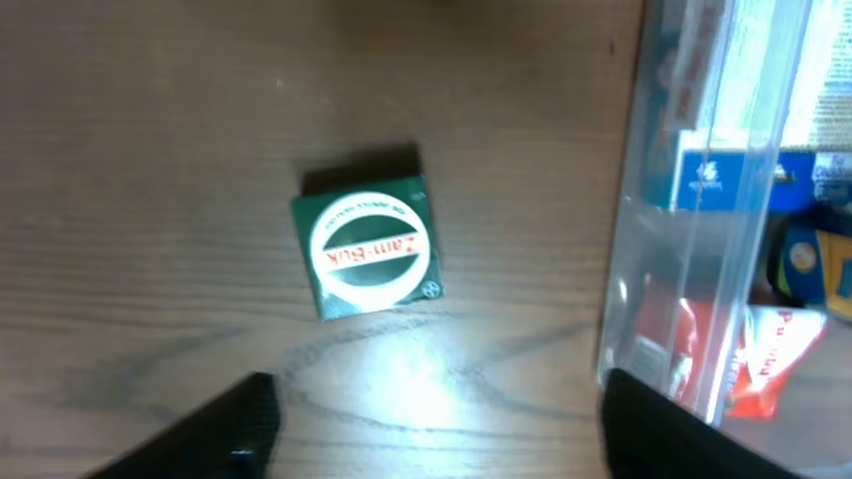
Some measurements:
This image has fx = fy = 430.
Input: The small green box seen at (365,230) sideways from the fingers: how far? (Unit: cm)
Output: left by 2.8 cm
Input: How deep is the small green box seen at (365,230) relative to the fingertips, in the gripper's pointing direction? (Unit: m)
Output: around 0.109 m
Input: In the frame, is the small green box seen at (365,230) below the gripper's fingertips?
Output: no
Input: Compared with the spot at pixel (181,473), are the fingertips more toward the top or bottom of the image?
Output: top
